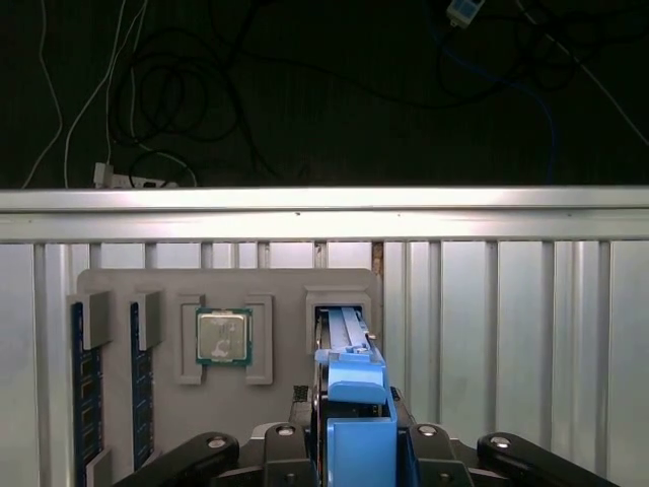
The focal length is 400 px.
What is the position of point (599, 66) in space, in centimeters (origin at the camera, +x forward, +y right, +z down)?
(107.7, 74.8, -49.6)

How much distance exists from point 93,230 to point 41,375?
11.1 cm

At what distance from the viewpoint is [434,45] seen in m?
1.079

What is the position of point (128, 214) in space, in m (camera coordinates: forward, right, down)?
(0.281, -0.138, -0.024)

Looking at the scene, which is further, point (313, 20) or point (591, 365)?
point (313, 20)

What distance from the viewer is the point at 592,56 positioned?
1.076 m

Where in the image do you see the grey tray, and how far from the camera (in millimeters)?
(121, 283), 273 millimeters

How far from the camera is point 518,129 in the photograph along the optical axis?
1085 millimetres

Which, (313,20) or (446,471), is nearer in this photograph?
(446,471)

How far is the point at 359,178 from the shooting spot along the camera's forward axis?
3.582 feet

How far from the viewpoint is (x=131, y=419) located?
248mm

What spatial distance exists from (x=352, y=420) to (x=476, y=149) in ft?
3.606

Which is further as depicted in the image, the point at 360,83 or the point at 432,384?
the point at 360,83

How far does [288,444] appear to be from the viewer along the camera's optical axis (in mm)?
102

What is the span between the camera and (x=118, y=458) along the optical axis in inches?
10.84

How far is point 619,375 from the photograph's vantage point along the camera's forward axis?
281 millimetres

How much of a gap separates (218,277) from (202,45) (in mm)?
1038

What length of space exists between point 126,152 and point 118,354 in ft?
3.253
